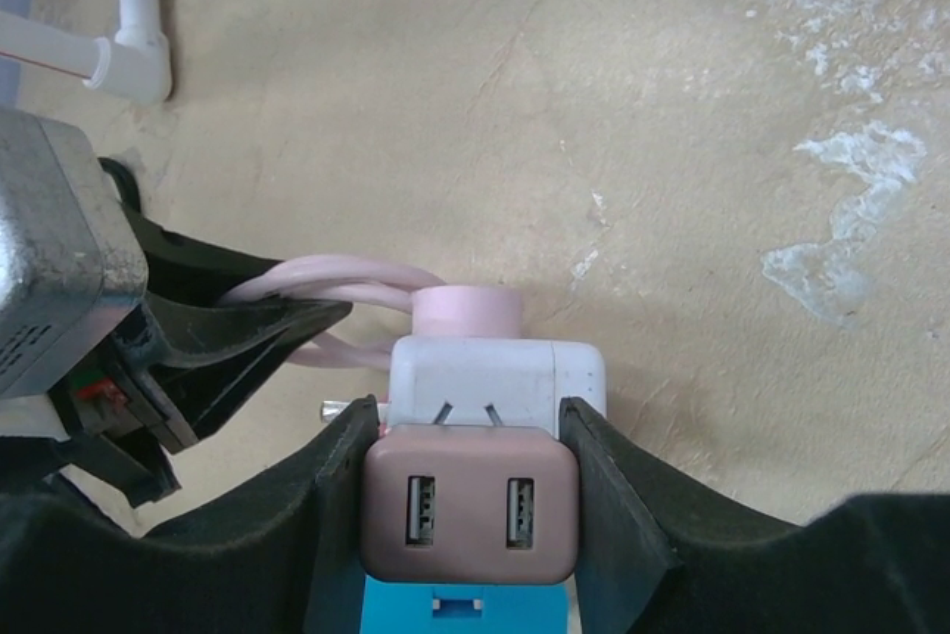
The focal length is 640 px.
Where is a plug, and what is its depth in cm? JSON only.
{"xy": [467, 311], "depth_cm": 17.9}
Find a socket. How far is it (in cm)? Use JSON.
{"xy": [500, 369], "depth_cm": 16.4}
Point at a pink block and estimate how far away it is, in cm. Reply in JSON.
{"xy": [469, 509], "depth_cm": 11.0}
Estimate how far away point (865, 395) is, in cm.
18.3
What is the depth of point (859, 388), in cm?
18.4
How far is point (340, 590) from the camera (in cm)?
10.0
